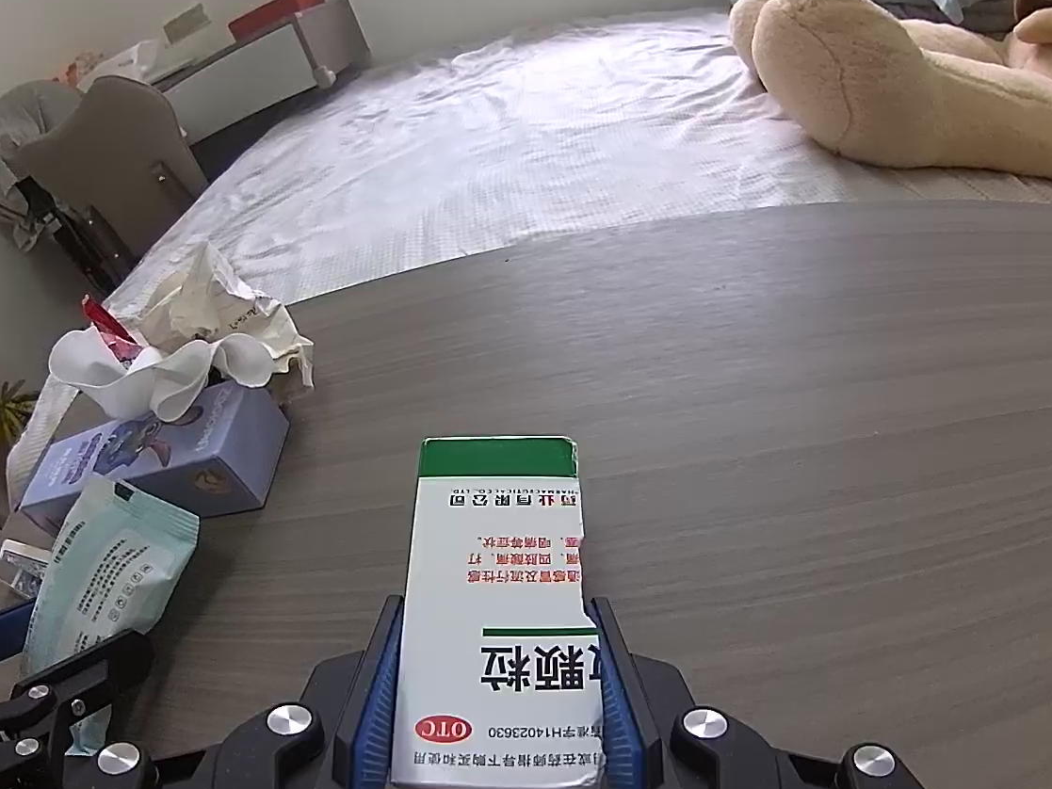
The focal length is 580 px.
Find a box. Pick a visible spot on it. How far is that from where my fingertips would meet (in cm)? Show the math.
Where the fingertips would meet: pixel (501, 627), depth ≈ 12.9 cm
Box: pixel (498, 671), depth ≈ 10.2 cm
Forward = object depth − fingertip depth = 10.2 − 12.9 = -2.7 cm
Right of the fingertips ≈ -0.1 cm
Down from the fingertips ≈ 0.1 cm
Distance = √(forward² + right² + down²) = √((-2.7)² + (-0.1)² + 0.1²) = 2.7 cm
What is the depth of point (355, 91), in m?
1.206
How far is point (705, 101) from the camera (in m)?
0.612
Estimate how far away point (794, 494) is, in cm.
15.0
